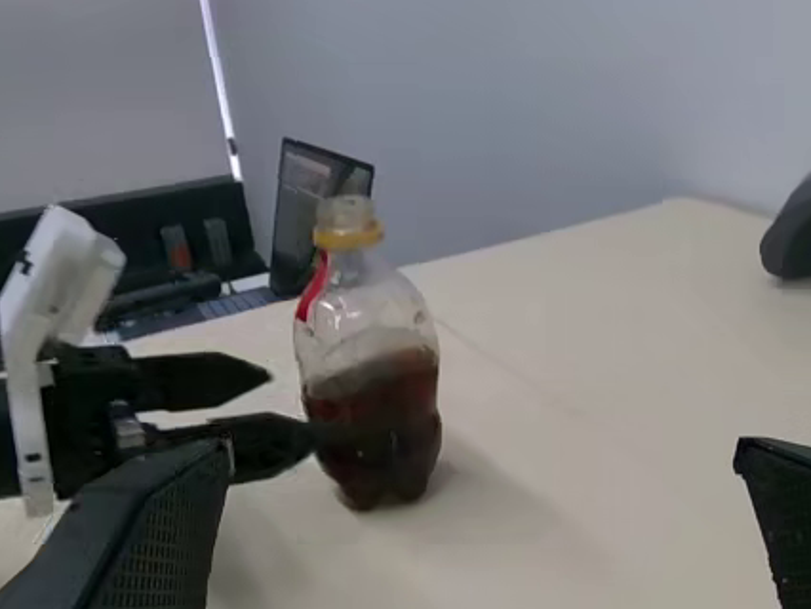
- the bottle width estimate: 6.6 centimeters
- the bottle len: 14.7 centimeters
- distance camera to the bottle: 33.6 centimeters
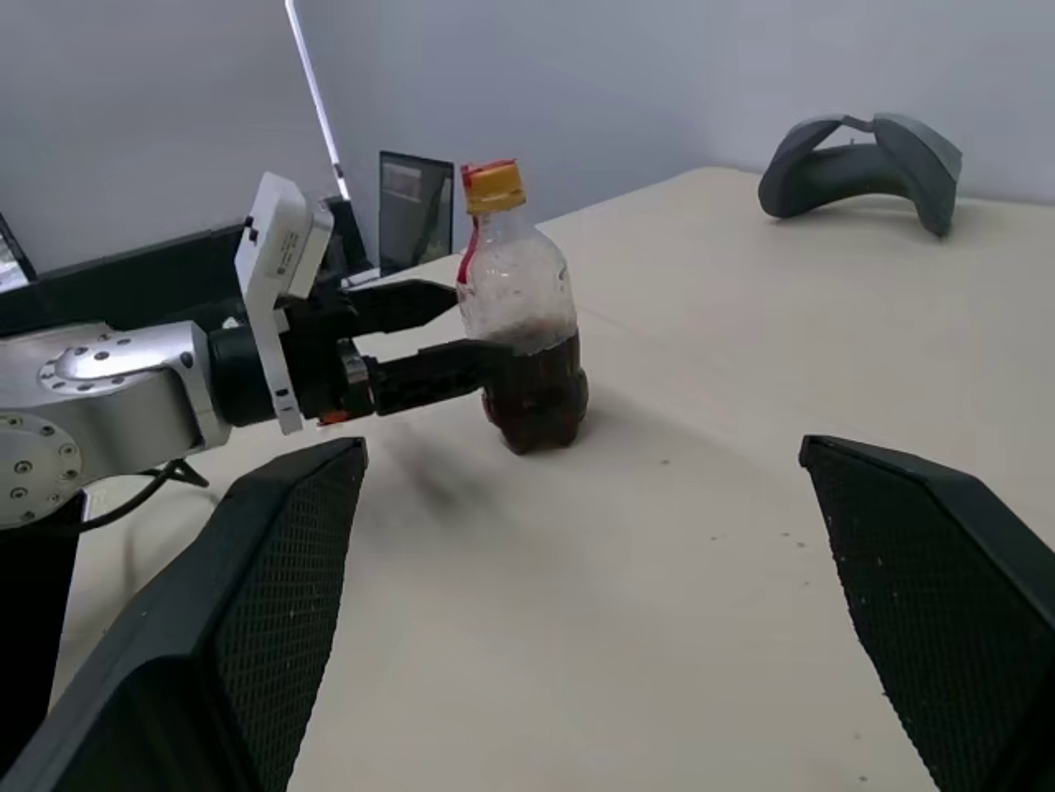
- the drink @ 536,403 width estimate: 5.9 centimeters
- distance camera to the drink @ 536,403: 35.2 centimeters
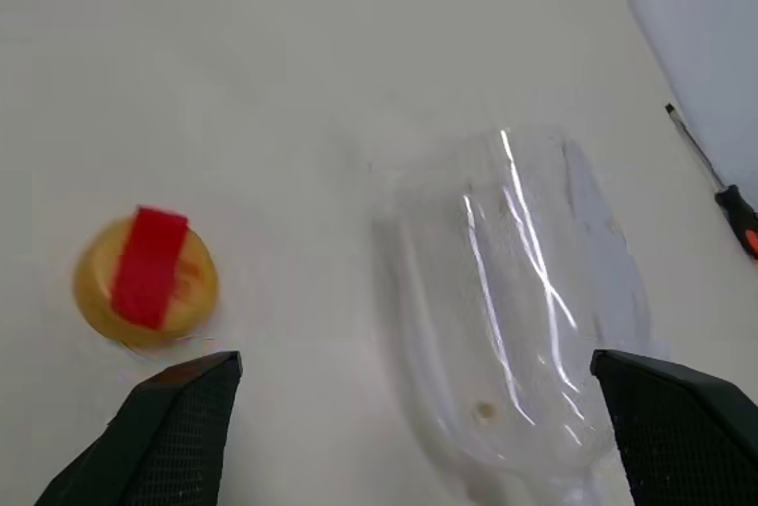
- the red strip width estimate: 1.2 centimeters
- distance camera to the red strip: 11.2 centimeters
